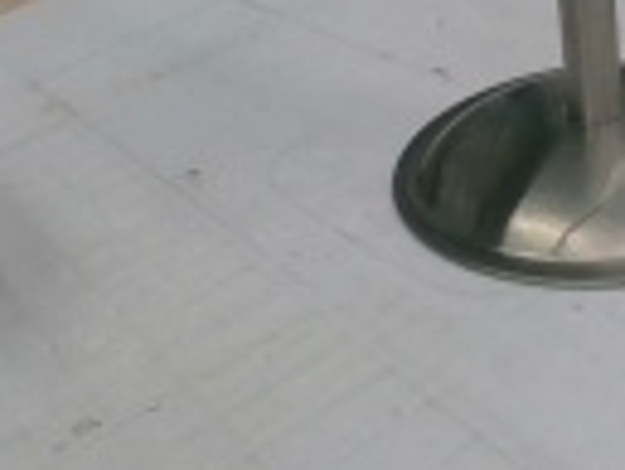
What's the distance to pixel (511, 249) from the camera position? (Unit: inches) around 13.2 in
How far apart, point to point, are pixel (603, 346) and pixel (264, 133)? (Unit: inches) around 7.7 in
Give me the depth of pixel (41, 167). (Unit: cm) around 46.3 cm
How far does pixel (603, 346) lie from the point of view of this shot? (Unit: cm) around 29.5 cm
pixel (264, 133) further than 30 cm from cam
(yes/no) yes
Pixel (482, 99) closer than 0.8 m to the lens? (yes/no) yes
